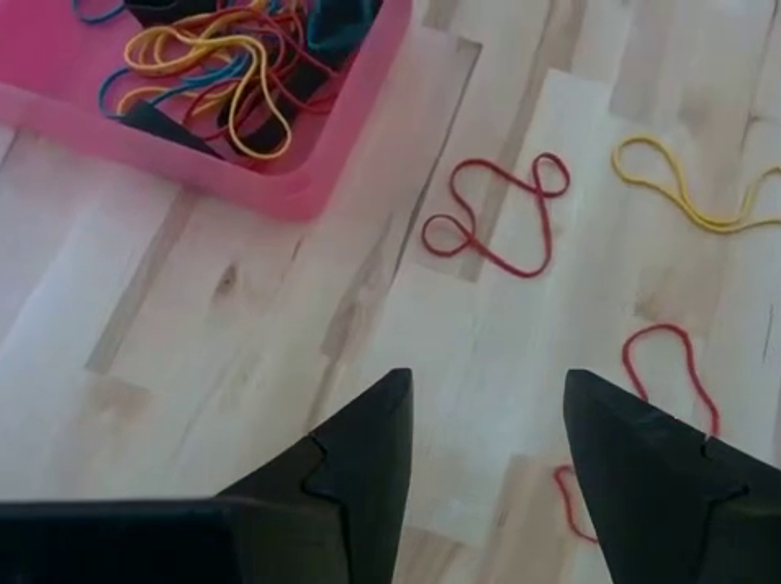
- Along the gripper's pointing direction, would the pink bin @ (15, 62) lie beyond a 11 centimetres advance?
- yep
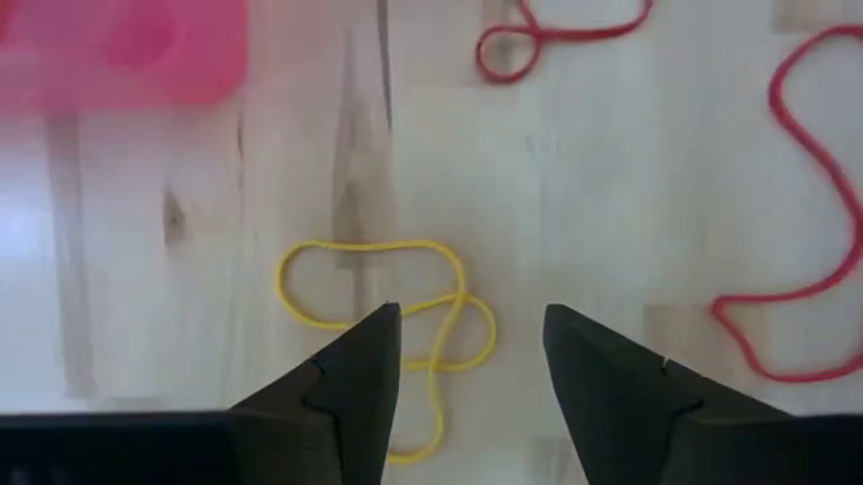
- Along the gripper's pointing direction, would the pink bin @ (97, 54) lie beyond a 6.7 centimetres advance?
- yep
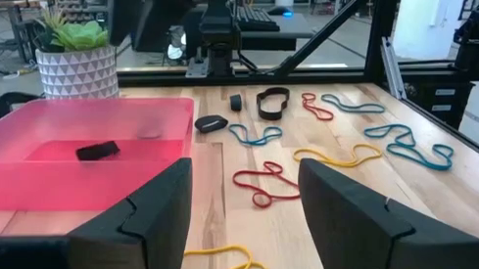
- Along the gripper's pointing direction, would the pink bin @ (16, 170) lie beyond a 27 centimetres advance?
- nope
